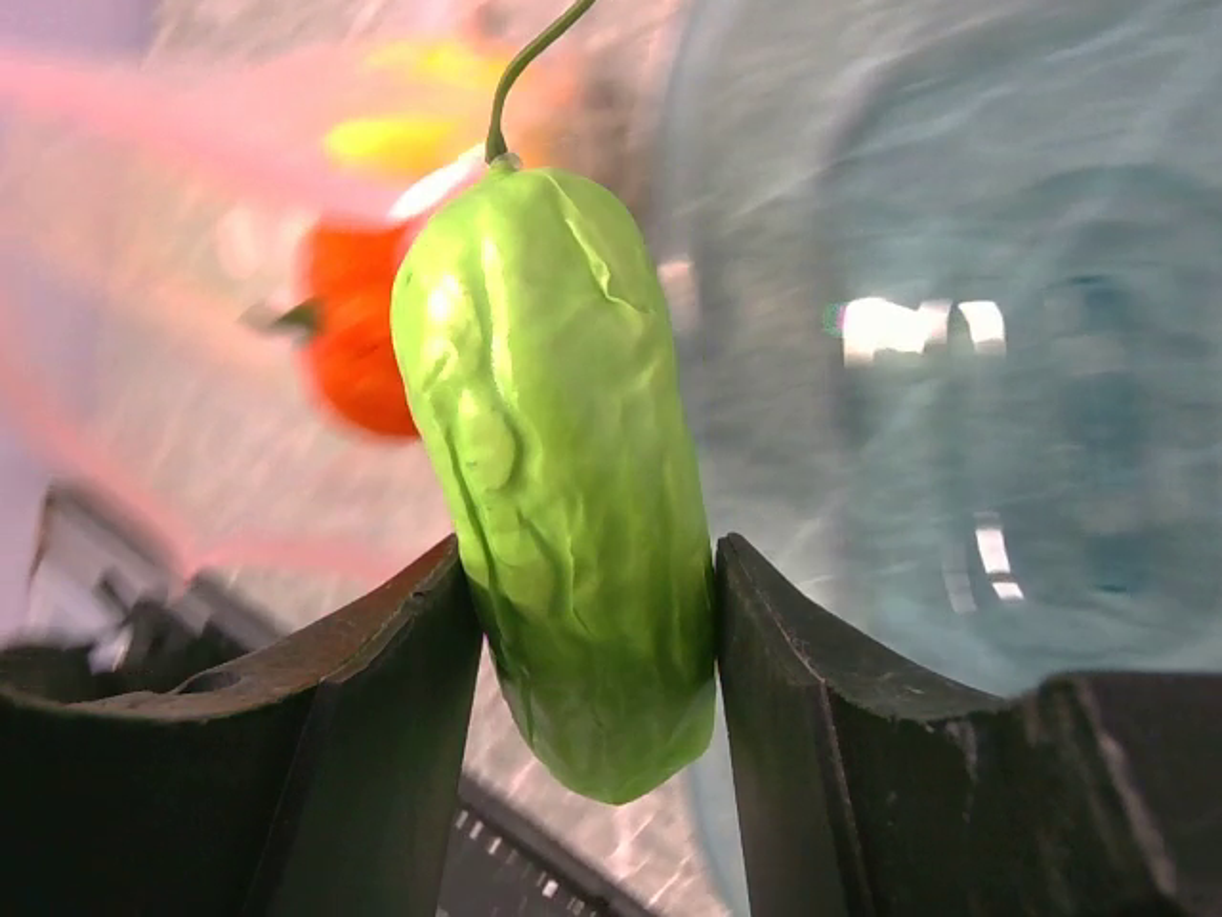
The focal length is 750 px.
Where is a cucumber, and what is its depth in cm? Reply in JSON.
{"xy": [554, 442], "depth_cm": 10.3}
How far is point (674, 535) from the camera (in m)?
0.116
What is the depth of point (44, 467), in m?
0.670
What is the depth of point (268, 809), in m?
0.059
